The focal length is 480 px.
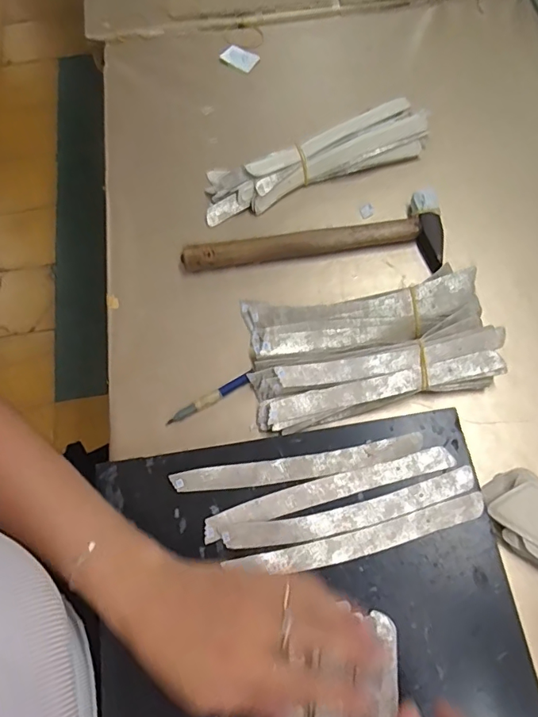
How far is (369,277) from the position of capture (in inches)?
18.52

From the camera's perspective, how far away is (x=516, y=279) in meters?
0.456

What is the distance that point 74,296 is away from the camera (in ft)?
4.137

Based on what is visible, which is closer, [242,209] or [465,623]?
[465,623]

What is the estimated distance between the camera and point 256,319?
0.454 metres

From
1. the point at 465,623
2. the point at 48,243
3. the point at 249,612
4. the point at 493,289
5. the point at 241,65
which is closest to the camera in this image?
the point at 249,612

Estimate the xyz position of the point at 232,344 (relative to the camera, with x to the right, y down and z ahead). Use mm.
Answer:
(-34, -13, 450)

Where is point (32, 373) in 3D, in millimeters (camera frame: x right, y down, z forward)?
(-601, 37, 1225)

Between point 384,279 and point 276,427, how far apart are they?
18.2 centimetres

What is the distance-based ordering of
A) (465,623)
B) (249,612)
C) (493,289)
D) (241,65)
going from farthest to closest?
1. (241,65)
2. (493,289)
3. (465,623)
4. (249,612)

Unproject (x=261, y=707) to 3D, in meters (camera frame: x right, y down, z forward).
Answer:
(-0.004, 0.201, 0.277)

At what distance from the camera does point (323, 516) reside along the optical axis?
0.371 meters

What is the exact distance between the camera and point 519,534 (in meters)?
0.366

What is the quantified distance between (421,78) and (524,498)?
1.603 feet

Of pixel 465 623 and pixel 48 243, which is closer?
pixel 465 623

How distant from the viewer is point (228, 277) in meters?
0.476

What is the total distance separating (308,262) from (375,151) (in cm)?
14.1

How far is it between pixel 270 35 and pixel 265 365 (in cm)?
43.3

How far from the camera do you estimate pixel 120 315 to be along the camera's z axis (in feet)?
1.535

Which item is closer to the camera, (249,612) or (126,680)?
(249,612)

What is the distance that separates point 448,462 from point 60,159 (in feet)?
5.106

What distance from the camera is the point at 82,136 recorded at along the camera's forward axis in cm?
149.7

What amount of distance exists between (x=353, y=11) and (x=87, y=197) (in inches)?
40.45
